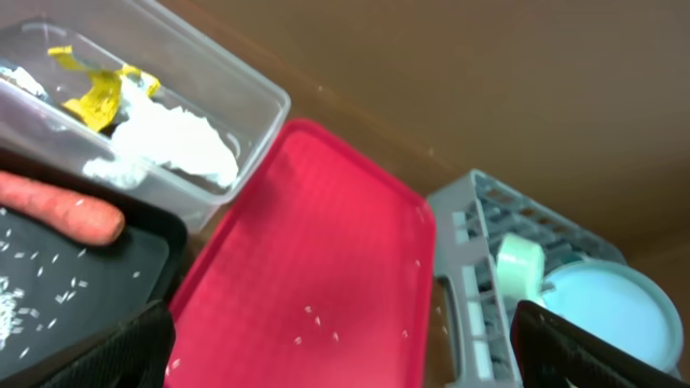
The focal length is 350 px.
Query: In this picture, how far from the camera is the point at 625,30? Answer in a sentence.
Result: The camera is separated from the point at 625,30 by 50.5 cm.
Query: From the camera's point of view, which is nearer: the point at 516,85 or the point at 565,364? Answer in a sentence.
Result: Looking at the point at 516,85 and the point at 565,364, what sits nearer the lens is the point at 565,364.
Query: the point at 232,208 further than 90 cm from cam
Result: no
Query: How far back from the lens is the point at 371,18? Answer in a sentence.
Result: The depth of the point at 371,18 is 53.7 cm.
